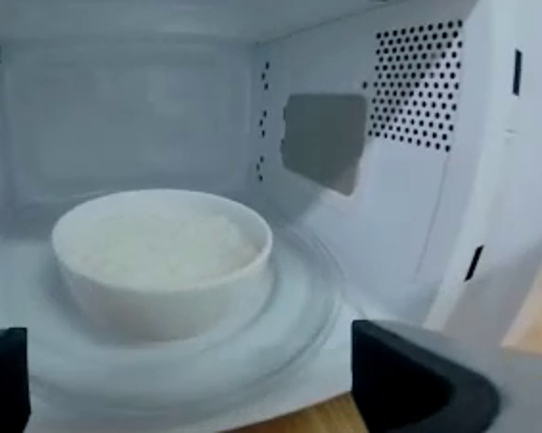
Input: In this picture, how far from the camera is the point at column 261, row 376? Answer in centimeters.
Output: 12.5
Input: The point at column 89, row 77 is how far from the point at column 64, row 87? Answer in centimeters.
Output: 2.8
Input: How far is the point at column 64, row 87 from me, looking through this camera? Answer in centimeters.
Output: 22.1
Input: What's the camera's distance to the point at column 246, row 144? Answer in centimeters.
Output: 34.6
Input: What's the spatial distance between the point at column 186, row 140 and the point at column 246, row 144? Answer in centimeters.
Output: 7.4
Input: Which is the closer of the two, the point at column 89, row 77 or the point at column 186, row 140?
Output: point at column 89, row 77
